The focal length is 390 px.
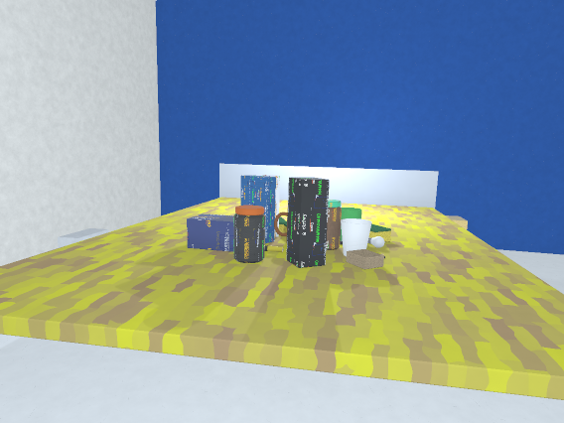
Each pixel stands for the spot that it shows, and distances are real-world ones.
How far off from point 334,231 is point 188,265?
0.38 meters

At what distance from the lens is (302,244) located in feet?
2.78

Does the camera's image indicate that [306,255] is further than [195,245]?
No

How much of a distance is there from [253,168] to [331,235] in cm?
116.6

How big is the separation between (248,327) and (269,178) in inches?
22.15

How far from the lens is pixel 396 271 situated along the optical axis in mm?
846

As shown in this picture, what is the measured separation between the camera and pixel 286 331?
21.54 inches

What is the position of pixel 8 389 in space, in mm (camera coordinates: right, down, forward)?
(-992, 647, 1415)

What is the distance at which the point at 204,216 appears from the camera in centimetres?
102.8

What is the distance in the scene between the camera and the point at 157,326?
1.817 ft

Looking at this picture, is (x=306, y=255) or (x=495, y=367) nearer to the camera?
(x=495, y=367)

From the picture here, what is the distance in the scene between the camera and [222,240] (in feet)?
3.21

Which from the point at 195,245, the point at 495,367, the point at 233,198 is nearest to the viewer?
the point at 495,367

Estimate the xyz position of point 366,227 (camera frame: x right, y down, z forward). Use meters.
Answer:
(0.205, 0.040, 0.936)

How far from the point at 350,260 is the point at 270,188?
0.31 m

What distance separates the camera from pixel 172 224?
1313 mm

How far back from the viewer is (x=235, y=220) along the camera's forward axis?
87.5 centimetres
